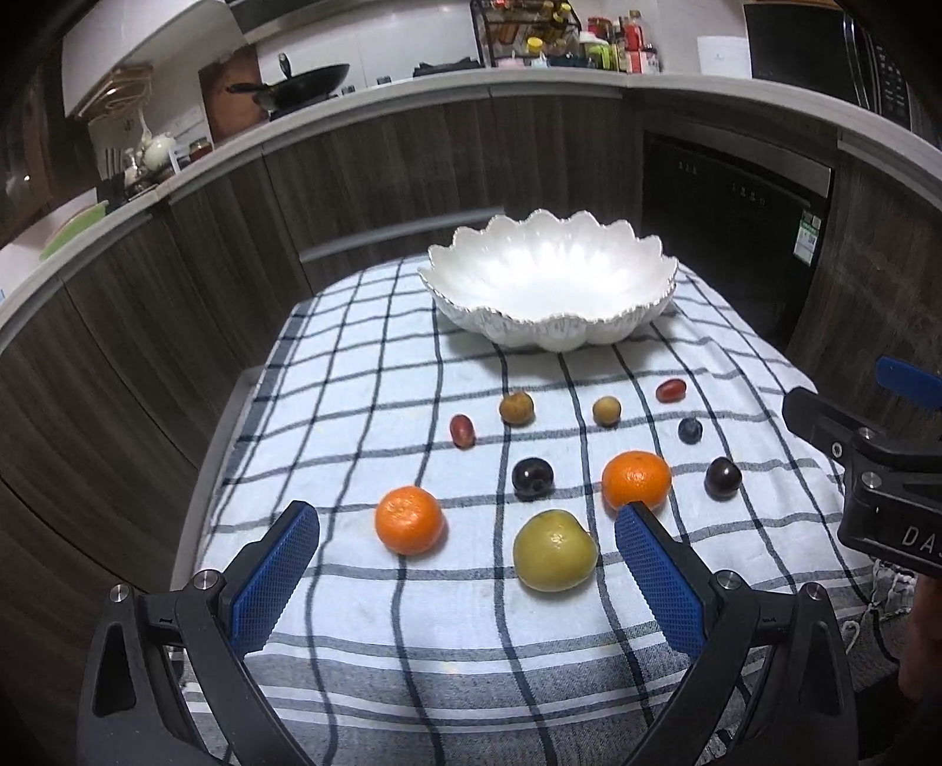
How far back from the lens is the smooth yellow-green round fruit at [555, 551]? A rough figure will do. 17cm
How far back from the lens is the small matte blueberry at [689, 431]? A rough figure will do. 24cm
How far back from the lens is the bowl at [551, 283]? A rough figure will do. 44cm
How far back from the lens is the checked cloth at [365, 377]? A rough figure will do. 36cm
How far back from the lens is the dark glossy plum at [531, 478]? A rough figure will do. 23cm
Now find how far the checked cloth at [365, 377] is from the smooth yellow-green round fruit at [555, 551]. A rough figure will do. 26cm
